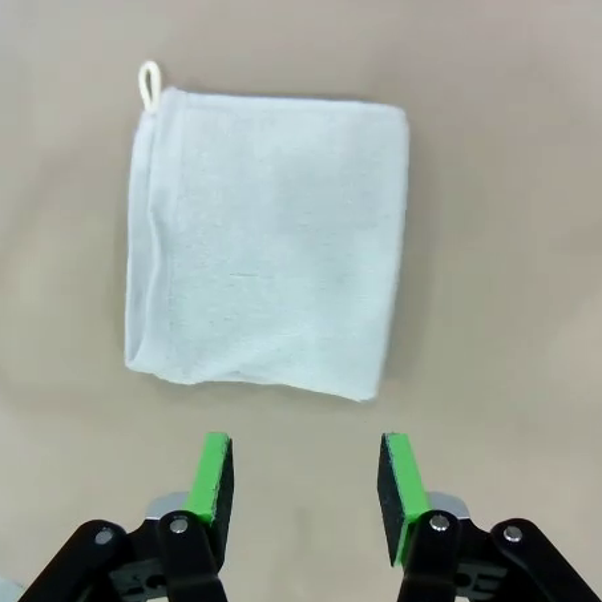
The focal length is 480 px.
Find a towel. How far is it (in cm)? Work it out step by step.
Pixel: (269, 200)
Edge pixels: (248, 382), (277, 97)
Size in pixels = √((277 − 248)² + (382 − 97)²) = 286 px
Physical size ≈ 19.0 cm
Distance from the camera = focal length × physical size / size in pixels = 480 × 19.0 / 286 = 31.9 cm
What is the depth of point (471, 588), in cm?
9.4
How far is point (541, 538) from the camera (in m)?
0.089
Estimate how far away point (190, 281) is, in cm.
31.5
